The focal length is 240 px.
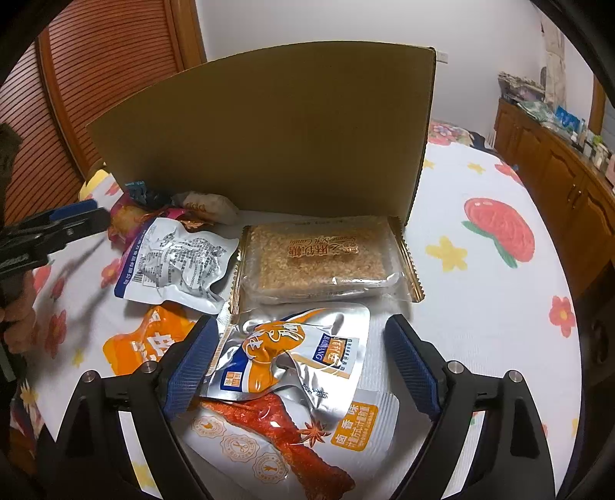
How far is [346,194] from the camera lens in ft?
0.50

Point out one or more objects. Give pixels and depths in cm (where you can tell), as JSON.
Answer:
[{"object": "silver-orange pouch", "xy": [292, 354], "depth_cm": 9.0}, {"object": "wooden cabinet", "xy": [556, 180]}, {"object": "grey-white pouch", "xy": [176, 260], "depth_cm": 13.5}, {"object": "sesame candy pack", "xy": [322, 260], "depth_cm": 12.4}, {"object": "chicken-leg pack", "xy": [292, 438], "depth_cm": 7.1}]

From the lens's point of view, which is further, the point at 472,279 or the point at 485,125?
the point at 485,125

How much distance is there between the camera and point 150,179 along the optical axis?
0.19 metres

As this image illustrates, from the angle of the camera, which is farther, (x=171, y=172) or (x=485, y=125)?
(x=485, y=125)

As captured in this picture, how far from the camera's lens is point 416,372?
0.243 feet

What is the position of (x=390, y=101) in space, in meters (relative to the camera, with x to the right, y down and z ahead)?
(0.044, -0.075, 0.092)

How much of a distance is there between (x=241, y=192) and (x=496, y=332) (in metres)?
0.20

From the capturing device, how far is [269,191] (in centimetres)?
16.8

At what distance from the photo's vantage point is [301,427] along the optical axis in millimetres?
74

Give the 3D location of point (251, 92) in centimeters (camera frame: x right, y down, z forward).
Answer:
(-2.7, -8.9, 10.6)

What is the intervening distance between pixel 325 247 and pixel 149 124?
16.2 cm

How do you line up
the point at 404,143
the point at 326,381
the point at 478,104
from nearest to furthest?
the point at 326,381, the point at 404,143, the point at 478,104

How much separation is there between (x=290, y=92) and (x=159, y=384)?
141 mm

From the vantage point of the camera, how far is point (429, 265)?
14.0cm

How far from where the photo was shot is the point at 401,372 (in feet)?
0.29

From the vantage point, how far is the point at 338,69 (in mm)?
86

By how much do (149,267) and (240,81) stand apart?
126 mm
